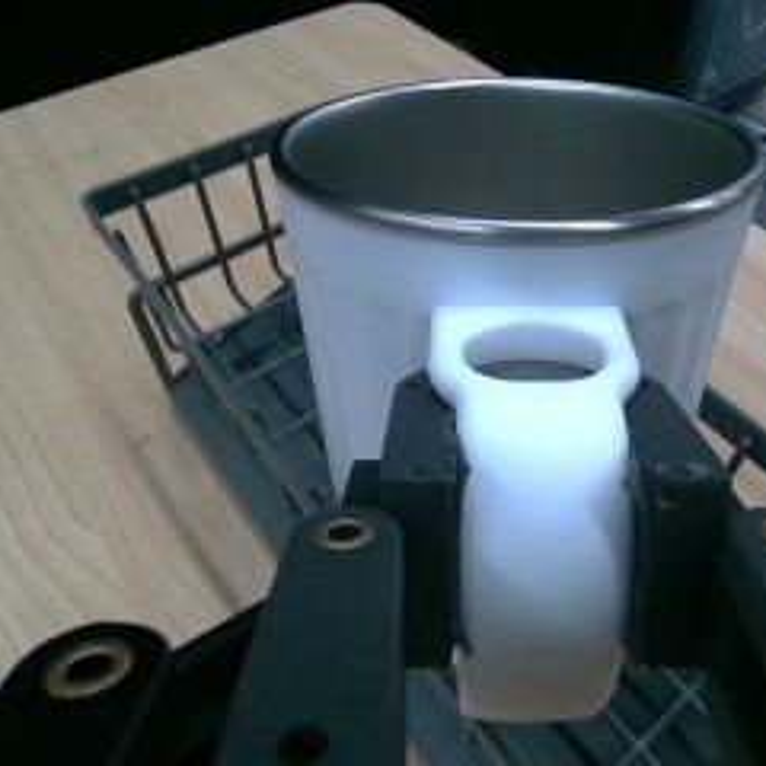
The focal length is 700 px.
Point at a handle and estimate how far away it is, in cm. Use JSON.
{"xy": [566, 566], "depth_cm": 7.7}
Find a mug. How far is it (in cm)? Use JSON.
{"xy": [477, 298], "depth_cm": 9.4}
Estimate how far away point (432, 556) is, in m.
0.076
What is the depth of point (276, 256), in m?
0.323
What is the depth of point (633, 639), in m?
0.079
